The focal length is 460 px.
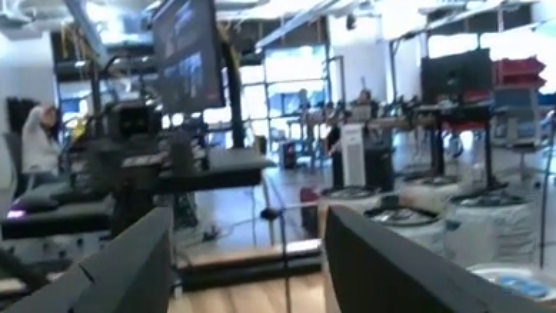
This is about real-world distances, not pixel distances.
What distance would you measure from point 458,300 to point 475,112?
468.4 centimetres

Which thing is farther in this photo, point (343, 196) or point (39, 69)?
point (39, 69)

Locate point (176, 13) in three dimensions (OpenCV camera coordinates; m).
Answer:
(-0.310, -0.436, 1.374)

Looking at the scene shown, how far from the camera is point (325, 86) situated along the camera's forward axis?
16.476ft

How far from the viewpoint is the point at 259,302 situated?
0.686m

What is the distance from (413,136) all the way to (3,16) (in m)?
4.097

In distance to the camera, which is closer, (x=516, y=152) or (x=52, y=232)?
(x=52, y=232)

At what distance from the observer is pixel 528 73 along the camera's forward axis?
15.371 feet

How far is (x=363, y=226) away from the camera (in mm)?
96

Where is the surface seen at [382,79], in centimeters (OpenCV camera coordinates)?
(108.6, -82.4, 510.6)

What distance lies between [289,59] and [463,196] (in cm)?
467.8

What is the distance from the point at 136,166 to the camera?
57.0 centimetres

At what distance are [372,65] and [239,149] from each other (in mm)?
3838

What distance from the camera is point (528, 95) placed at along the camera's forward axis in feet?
15.299

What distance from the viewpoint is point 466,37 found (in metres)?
5.240

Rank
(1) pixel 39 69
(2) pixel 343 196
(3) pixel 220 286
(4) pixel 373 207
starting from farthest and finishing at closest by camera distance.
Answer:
(1) pixel 39 69 > (3) pixel 220 286 > (2) pixel 343 196 > (4) pixel 373 207

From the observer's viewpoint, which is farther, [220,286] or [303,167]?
[303,167]

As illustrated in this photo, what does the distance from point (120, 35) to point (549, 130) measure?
423.1cm

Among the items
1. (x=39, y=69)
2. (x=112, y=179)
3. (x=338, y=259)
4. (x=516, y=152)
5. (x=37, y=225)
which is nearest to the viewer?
(x=338, y=259)

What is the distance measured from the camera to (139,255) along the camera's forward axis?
76 mm

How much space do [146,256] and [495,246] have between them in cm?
34.3

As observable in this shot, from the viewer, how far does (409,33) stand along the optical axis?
5112mm

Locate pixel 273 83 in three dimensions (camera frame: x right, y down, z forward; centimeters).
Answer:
(-5.9, -77.0, 492.1)
